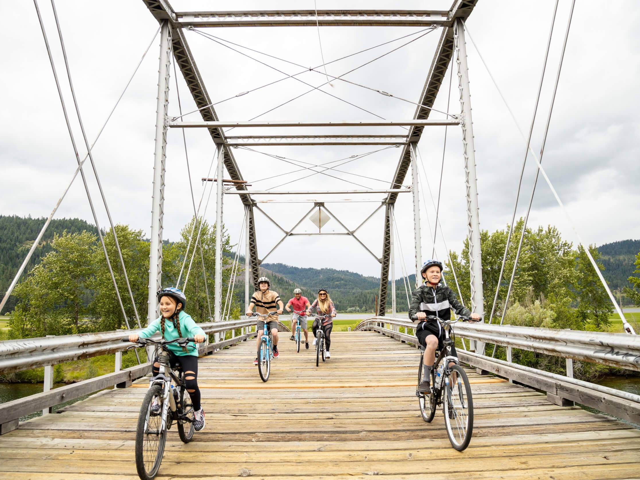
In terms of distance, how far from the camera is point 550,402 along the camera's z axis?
477cm

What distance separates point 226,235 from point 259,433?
1707 inches

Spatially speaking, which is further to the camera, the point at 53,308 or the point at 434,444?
the point at 53,308

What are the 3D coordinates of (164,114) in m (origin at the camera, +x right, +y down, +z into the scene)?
(-3.44, -2.79, 9.35)

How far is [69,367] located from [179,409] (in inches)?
1414

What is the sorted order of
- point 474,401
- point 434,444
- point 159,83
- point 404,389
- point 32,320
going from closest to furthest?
point 434,444, point 474,401, point 404,389, point 159,83, point 32,320

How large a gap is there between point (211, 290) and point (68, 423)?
4001 centimetres

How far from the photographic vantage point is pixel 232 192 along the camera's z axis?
53.6 feet

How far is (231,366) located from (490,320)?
555 centimetres

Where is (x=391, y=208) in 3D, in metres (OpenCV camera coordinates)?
(3.95, -1.75, 22.71)

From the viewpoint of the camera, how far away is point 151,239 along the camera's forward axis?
8.58 m

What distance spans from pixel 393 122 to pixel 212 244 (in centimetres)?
3360

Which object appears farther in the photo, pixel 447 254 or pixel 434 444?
pixel 447 254

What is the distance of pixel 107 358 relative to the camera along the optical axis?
122ft

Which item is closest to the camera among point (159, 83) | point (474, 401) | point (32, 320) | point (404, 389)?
point (474, 401)

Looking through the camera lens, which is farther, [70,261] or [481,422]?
[70,261]

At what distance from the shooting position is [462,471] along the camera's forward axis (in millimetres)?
2998

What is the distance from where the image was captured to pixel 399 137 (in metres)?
15.7

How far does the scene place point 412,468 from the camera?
121 inches

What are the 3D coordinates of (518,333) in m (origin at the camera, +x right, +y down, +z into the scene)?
(2.50, 1.18, 5.18)

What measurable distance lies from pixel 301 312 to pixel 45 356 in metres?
6.65

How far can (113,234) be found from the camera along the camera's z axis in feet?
24.5

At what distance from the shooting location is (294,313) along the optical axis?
10585mm
